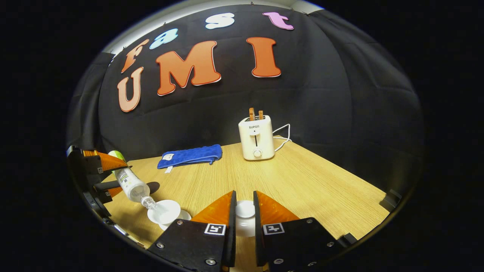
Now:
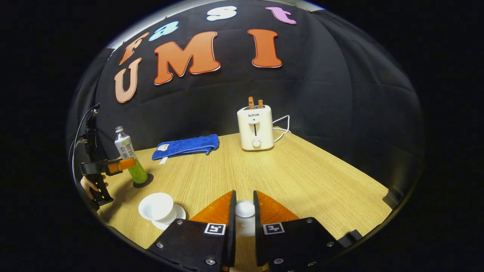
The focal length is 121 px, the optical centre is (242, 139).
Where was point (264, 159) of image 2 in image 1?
[265, 168]
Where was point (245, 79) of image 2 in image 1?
[246, 90]
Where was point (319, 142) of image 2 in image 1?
[320, 148]
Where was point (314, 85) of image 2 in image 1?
[312, 93]
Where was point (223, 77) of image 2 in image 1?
[224, 88]
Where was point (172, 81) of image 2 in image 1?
[175, 92]
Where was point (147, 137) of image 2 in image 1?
[152, 147]
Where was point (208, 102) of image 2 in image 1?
[211, 113]
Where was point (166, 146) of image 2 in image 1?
[171, 155]
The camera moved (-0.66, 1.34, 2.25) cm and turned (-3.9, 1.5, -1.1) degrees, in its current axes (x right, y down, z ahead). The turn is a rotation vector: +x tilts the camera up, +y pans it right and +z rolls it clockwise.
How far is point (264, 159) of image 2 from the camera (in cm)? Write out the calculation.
Match in image 1: (265, 168)
Lens distortion: too large to triangulate
Estimated depth ≈ 39.1 cm
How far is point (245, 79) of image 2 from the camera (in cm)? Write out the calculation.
Match in image 1: (246, 90)
Lens distortion: too large to triangulate
Estimated depth ≈ 56.1 cm
